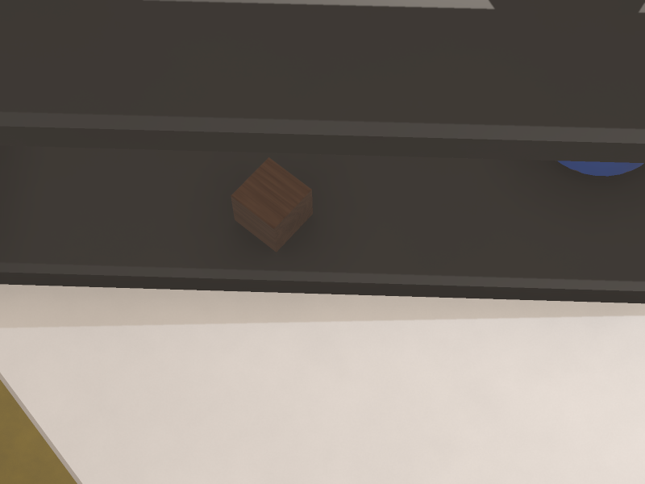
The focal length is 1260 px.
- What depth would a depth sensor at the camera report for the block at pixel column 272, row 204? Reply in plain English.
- That's 62.4 cm.
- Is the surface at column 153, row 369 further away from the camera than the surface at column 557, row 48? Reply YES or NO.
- YES.
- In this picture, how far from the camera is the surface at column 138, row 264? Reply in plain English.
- I'd say 64.3 cm.
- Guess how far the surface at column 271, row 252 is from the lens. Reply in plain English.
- That's 64.5 cm.
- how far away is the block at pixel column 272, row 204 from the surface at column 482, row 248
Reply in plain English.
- Straight line: 11.1 cm.
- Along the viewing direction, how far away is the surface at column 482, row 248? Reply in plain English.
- I'd say 64.5 cm.
